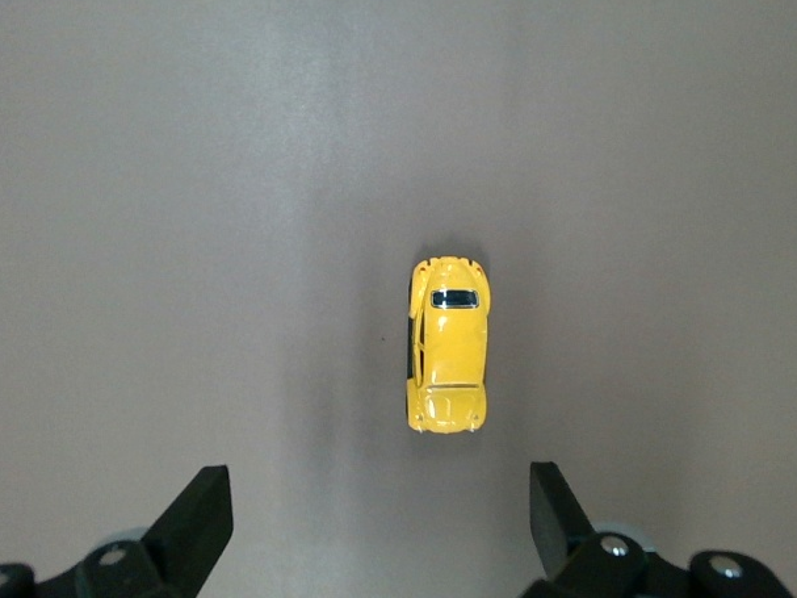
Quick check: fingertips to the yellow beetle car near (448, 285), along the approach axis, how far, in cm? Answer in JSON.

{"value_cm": 13.5}

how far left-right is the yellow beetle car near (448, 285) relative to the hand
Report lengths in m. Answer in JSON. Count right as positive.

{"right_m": 0.031}

